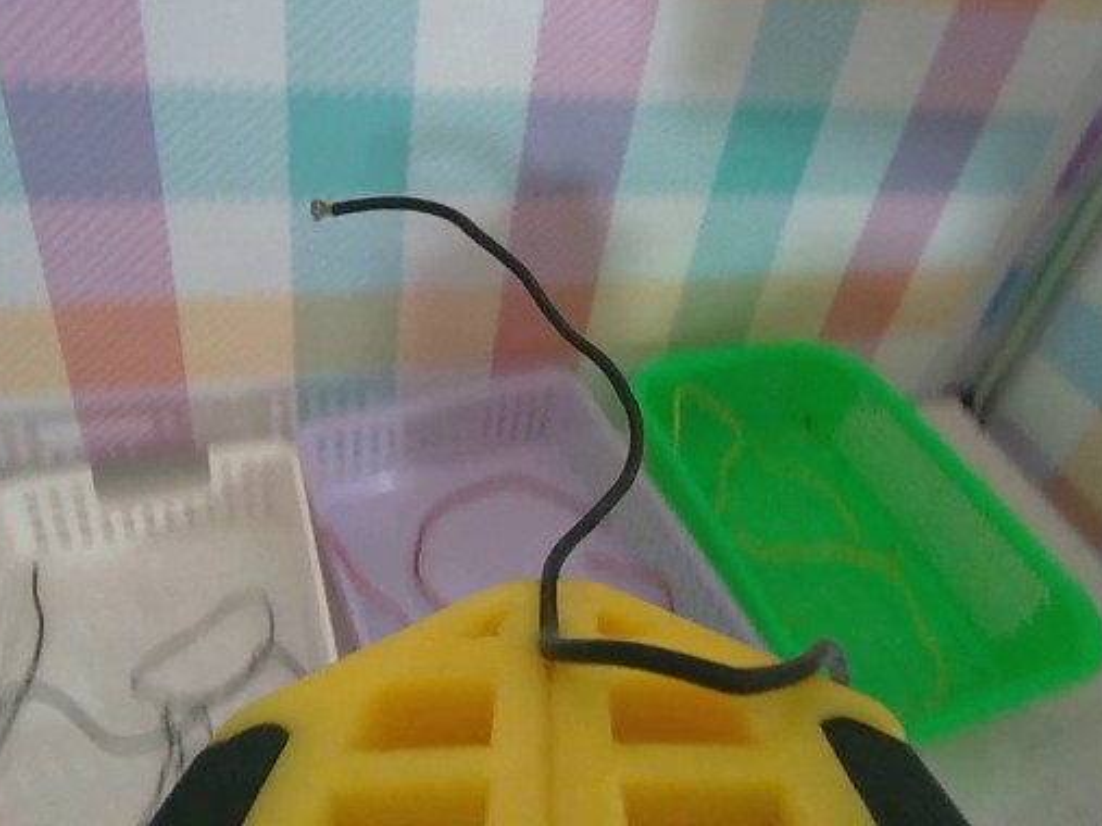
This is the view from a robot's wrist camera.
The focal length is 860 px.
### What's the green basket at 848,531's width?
approx. 37.3 cm

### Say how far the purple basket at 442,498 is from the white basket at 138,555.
approx. 24.4 cm

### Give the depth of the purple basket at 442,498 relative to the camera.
approx. 74.8 cm

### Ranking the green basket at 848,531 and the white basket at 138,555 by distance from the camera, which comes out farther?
the green basket

